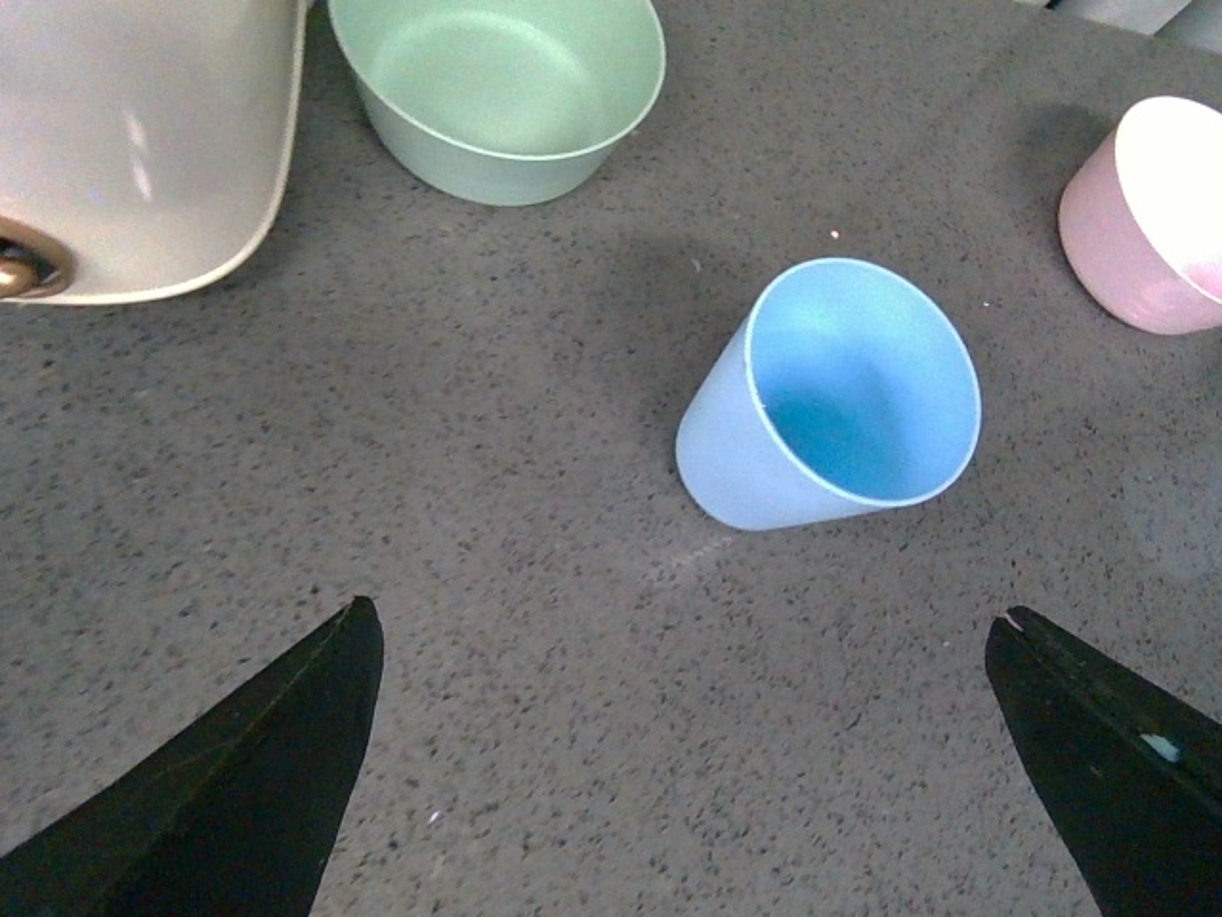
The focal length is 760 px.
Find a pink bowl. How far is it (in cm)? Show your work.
Position in the image: (1127, 266)
Edges: (1140, 102), (1140, 327)
Apparent size = 327 - 102 = 225 px
Real size ≈ 10.9 cm
Distance = focal length · real size / apparent size = 760 · 10.9 / 225 = 36.8 cm
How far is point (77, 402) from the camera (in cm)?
23.1
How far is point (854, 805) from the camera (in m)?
0.262
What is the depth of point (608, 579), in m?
0.262
